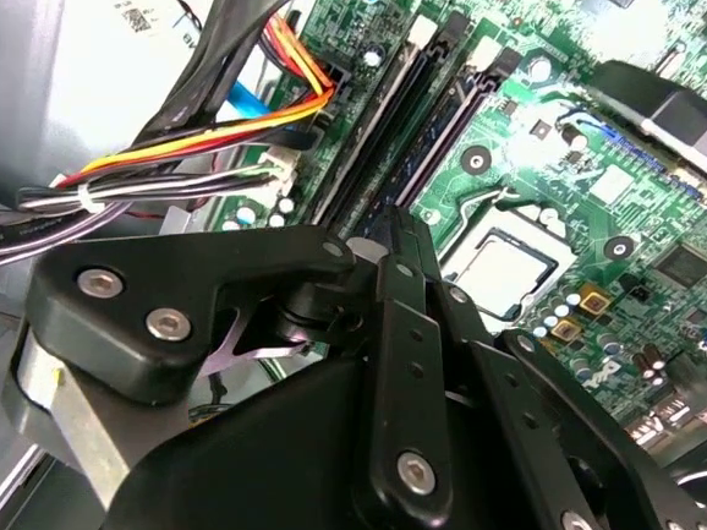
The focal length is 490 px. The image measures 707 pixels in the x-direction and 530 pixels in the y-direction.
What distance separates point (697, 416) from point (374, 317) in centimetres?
19.9

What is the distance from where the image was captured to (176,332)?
0.075 m

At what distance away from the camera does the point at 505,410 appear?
0.279ft

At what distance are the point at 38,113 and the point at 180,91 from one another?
0.417 ft

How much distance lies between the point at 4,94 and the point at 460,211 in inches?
7.97

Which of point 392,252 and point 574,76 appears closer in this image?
point 392,252

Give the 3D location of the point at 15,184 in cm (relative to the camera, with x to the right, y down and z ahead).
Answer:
(-16.3, -3.9, 23.4)

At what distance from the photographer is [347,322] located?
0.382ft

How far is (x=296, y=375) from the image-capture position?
84 mm

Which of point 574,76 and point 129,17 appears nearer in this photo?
point 129,17

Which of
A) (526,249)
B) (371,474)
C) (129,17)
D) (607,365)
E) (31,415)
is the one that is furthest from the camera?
(607,365)

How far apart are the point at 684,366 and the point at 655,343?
17 millimetres

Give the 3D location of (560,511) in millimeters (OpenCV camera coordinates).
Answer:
(30, 35, 68)

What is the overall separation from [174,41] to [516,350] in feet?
0.414

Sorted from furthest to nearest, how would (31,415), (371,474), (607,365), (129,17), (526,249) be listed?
(607,365)
(526,249)
(129,17)
(31,415)
(371,474)

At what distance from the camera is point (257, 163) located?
0.172 metres

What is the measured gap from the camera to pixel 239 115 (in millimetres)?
153

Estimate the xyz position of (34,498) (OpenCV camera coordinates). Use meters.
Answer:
(-0.150, 0.110, 0.227)

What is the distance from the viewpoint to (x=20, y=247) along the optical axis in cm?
15.2

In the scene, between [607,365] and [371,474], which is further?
[607,365]

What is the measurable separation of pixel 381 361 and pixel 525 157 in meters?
0.135

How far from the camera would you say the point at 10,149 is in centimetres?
22.5

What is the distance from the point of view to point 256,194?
0.173 m
